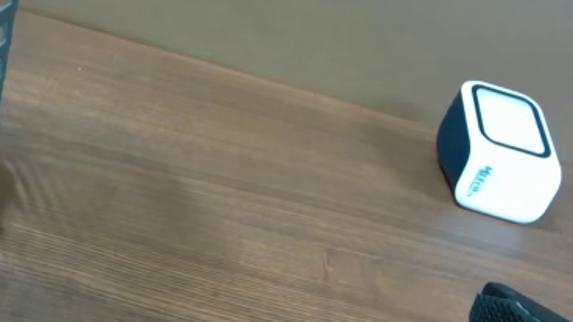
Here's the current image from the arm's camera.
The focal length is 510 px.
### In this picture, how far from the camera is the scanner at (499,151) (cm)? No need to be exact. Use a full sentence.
The photo places the scanner at (499,151) at a depth of 49 cm.

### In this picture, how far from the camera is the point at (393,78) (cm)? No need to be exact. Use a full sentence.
The photo places the point at (393,78) at a depth of 63 cm.

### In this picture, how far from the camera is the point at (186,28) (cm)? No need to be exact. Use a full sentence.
The photo places the point at (186,28) at a depth of 59 cm.

